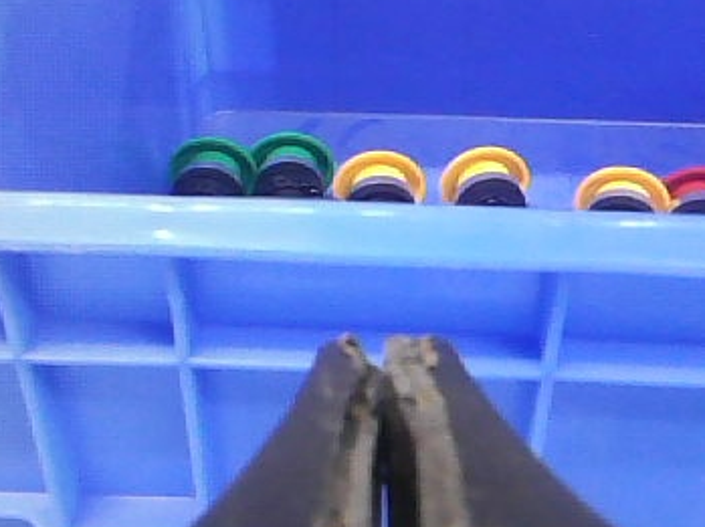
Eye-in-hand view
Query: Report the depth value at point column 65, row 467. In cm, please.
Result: 21.1 cm
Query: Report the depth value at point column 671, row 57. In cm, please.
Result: 46.2 cm
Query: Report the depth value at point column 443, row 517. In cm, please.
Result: 8.1 cm
